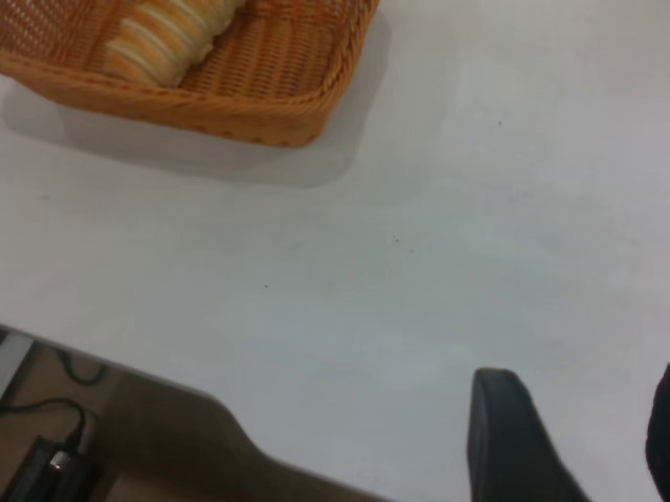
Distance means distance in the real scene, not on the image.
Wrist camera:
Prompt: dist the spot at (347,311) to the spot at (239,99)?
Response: Between the spot at (347,311) and the spot at (239,99), the distance is 0.158 meters.

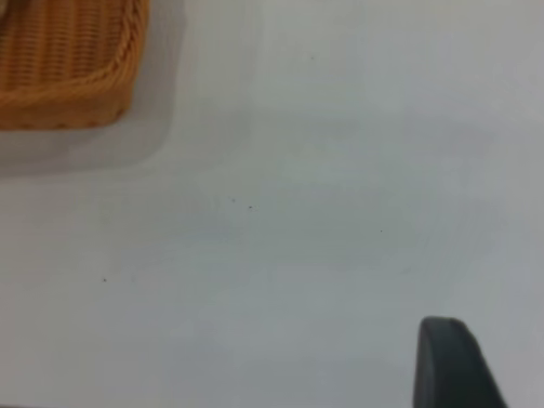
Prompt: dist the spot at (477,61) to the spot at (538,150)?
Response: Between the spot at (477,61) and the spot at (538,150), the distance is 0.085 meters.

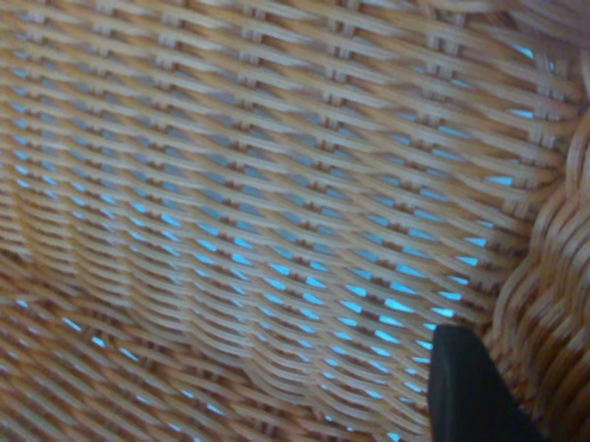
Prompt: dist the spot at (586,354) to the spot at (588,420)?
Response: Between the spot at (586,354) and the spot at (588,420), the distance is 0.012 meters.

